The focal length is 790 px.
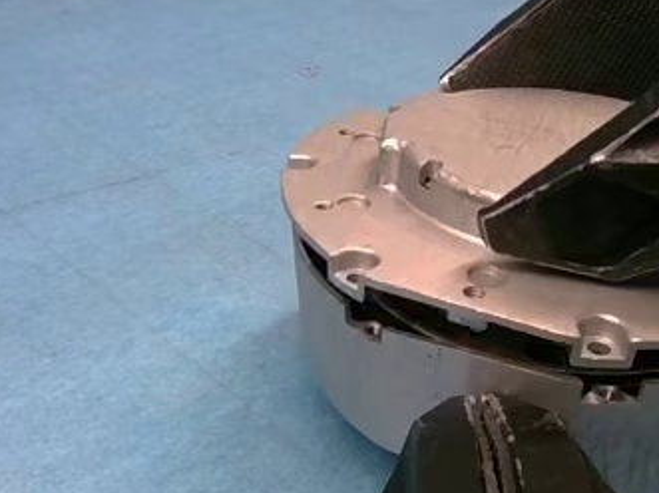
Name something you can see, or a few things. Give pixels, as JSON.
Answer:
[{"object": "motor housing", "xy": [566, 410]}]

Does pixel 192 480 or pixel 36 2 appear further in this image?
pixel 36 2

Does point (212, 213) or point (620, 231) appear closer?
point (620, 231)

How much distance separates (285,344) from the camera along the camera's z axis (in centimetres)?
16.0

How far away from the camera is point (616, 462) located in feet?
0.337

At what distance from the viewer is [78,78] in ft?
0.938

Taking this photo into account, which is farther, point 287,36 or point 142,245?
point 287,36

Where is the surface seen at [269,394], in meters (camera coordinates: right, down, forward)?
(-0.011, 0.028, 0.147)

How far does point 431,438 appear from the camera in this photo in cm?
8.3

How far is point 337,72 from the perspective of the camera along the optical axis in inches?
11.52

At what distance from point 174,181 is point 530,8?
11.1cm

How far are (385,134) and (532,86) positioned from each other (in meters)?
0.036

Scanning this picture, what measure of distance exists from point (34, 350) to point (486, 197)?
0.098m

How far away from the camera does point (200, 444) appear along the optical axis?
0.136m

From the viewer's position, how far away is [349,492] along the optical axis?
0.126m

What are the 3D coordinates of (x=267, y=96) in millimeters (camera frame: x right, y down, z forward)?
(-20, -49, 271)

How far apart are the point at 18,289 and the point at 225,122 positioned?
97 millimetres

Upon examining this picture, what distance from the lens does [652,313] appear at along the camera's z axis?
0.308 feet
